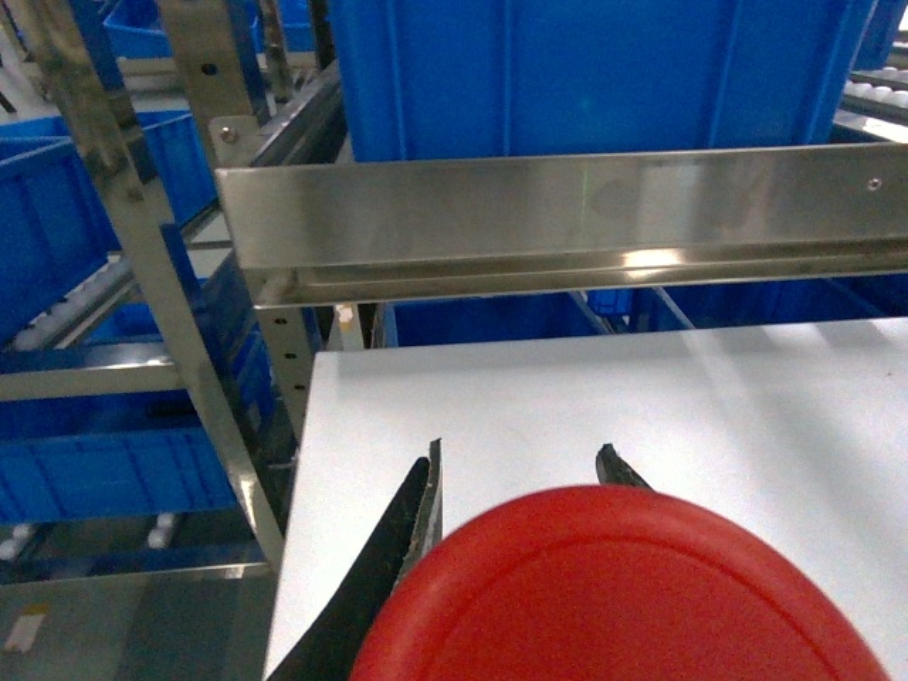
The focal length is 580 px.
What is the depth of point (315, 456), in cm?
41.3
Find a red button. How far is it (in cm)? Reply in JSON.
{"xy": [624, 588], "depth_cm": 7.6}
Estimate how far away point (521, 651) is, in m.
0.061
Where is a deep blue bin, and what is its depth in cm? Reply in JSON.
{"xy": [596, 73], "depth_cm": 35.3}
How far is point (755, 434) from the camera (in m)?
0.426
